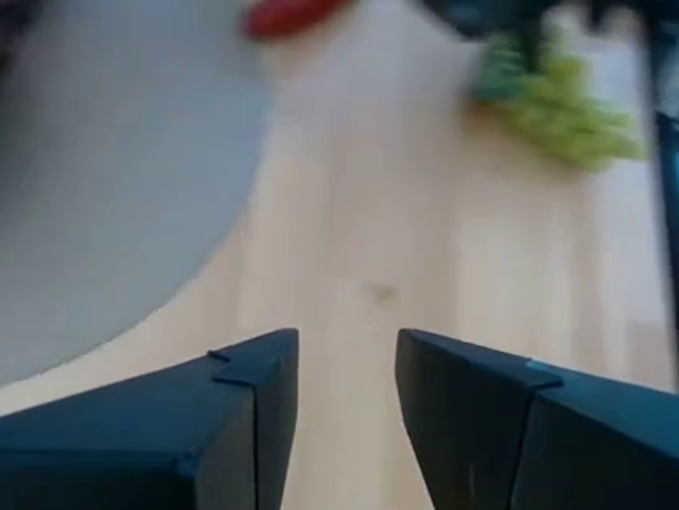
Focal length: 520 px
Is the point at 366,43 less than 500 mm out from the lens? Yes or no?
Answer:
yes
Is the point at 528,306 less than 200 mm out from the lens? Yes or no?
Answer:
no
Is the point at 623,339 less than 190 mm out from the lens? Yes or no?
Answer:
no
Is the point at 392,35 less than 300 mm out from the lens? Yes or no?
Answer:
no
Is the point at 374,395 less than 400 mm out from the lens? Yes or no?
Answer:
yes
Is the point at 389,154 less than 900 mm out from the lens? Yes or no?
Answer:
yes
